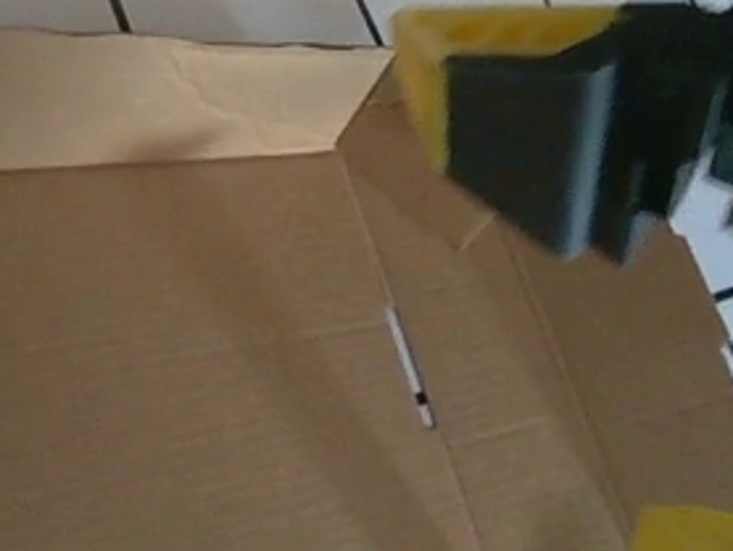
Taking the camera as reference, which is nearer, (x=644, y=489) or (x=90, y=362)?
(x=90, y=362)

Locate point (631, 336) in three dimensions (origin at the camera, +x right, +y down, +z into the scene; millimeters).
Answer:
(89, 20, 373)

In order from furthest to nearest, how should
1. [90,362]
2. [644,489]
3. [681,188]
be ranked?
[644,489], [90,362], [681,188]

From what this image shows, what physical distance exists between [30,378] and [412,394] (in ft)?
0.389

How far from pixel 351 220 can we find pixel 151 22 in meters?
0.091

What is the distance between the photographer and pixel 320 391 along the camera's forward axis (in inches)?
12.16

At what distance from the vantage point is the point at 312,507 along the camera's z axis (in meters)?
0.293

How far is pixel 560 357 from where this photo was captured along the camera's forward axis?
1.193 feet

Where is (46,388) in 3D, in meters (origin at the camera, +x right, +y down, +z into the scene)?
(-0.082, 0.029, 0.263)

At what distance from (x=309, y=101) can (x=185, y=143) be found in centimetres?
4.1

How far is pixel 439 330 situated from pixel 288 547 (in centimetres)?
9.0

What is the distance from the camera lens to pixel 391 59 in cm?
31.8

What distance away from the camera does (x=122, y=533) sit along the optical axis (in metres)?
0.261

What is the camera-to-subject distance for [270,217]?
0.324m

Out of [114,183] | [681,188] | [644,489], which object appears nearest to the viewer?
[681,188]

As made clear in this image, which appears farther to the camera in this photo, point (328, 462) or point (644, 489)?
point (644, 489)

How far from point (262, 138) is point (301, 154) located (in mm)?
20

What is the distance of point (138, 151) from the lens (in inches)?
11.83

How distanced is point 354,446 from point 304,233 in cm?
6.7

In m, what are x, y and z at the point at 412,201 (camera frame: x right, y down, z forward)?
(0.015, -0.025, 0.352)

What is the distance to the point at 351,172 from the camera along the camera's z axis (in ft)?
1.141

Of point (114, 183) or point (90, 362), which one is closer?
point (90, 362)

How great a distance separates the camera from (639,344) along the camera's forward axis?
373 millimetres
